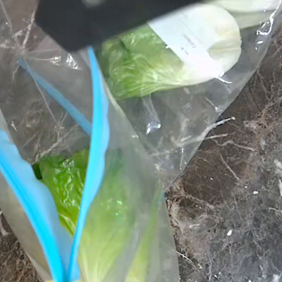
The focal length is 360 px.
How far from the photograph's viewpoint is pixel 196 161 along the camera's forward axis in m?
0.472

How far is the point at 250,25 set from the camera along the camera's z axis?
19.47 inches

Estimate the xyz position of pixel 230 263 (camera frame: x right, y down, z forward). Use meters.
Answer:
(0.091, 0.125, 0.423)

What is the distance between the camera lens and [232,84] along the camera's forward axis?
493 millimetres

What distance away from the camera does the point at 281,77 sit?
0.532m

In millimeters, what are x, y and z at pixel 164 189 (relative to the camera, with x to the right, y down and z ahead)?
(23, 54, 439)

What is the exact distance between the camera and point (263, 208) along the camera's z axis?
1.485 ft

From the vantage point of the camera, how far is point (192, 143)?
48.0cm

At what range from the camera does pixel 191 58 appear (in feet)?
1.468

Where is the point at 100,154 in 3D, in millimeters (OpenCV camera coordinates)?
(-10, 3, 88)

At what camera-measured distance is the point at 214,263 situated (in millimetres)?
422

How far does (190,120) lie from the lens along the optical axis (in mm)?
489
